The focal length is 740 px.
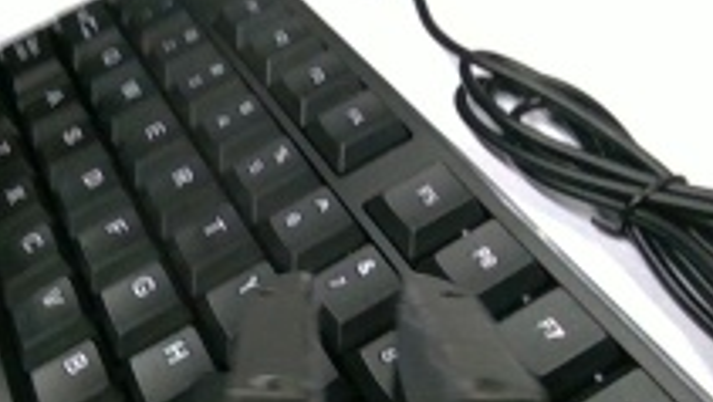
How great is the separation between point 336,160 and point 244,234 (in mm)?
27

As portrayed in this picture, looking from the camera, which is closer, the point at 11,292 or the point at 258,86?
the point at 11,292

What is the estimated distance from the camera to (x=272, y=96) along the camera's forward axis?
0.18 metres

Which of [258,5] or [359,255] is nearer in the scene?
[359,255]

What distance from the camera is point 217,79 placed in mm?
188

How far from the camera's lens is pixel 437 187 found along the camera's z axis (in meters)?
0.15

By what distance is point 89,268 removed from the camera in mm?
155

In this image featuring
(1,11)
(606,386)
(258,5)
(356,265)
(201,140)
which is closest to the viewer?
(606,386)

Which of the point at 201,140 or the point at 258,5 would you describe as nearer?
the point at 201,140

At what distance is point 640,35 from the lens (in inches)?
8.16

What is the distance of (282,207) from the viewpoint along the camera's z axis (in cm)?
15.9

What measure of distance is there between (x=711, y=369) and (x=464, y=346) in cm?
8.4

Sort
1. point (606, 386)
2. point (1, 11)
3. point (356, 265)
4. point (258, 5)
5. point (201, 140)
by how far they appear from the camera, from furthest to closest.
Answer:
point (1, 11)
point (258, 5)
point (201, 140)
point (356, 265)
point (606, 386)

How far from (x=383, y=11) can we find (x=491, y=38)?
36mm

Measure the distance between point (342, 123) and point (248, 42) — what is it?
4.5 centimetres

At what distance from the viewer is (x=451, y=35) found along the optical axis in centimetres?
21.9

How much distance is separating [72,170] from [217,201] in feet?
0.14

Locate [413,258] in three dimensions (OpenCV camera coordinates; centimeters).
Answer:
(1.1, 1.1, 14.6)

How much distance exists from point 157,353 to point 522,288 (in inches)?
2.73

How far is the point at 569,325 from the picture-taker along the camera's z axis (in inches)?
5.00

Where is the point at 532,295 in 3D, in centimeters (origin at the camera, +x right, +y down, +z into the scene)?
(3.1, 1.7, 13.4)

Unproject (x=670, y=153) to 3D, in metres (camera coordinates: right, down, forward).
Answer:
(0.071, -0.010, 0.179)

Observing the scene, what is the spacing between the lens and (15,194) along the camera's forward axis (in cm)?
17.6
